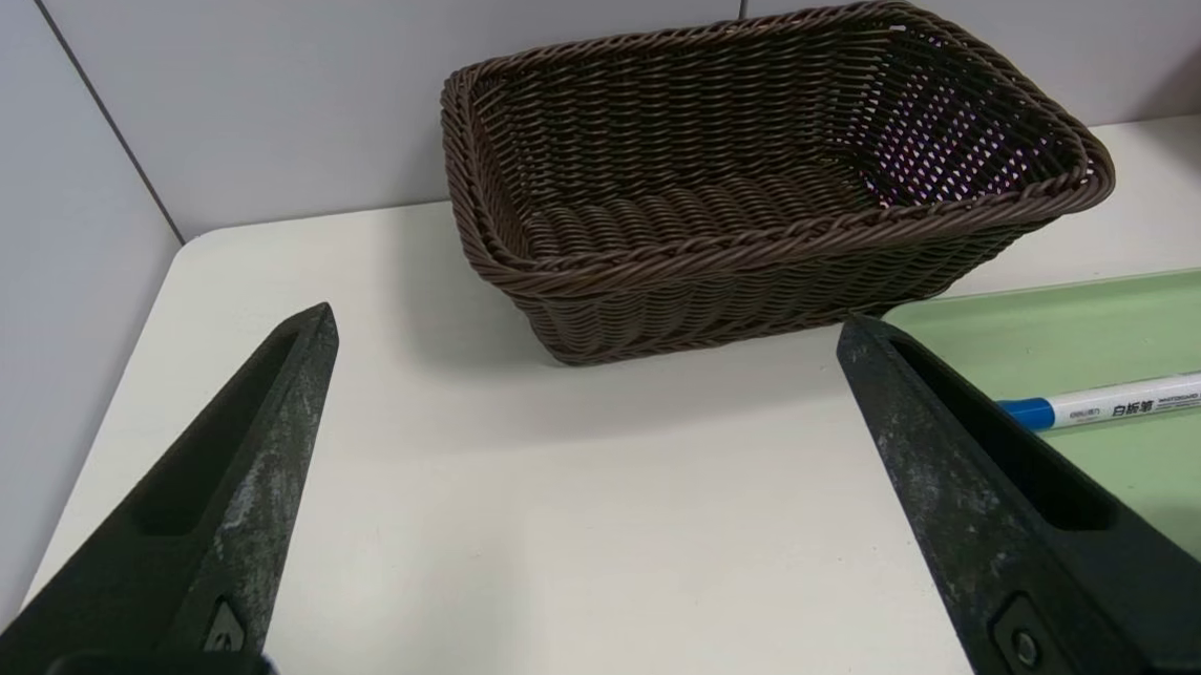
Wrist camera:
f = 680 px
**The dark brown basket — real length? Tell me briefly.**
Estimated 296 millimetres.

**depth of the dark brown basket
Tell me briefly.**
About 454 millimetres.

